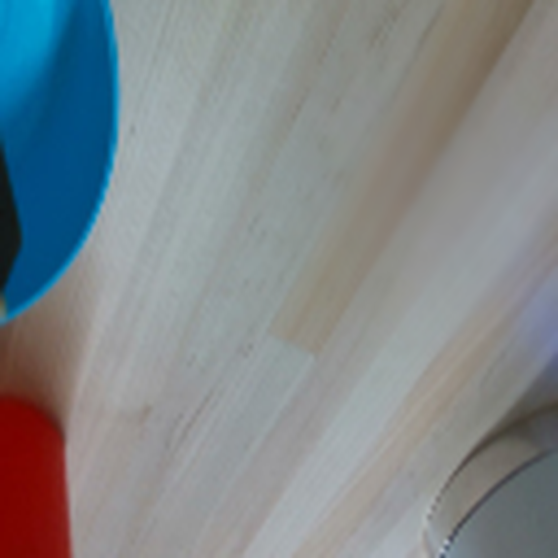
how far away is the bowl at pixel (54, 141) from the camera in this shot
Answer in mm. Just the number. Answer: 168
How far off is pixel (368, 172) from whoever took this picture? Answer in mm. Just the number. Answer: 215
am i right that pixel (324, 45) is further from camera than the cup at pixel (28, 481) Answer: No.
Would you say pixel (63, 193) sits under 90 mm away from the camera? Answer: No.
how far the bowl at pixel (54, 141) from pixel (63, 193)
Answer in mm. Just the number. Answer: 17
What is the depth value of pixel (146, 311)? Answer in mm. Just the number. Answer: 226
